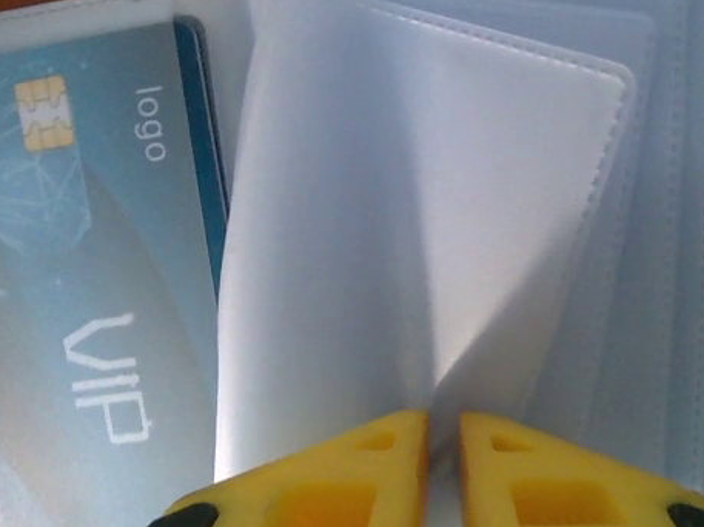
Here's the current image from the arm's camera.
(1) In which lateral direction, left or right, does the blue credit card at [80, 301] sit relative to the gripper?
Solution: left
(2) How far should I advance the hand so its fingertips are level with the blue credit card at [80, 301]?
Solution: roughly 11 millimetres
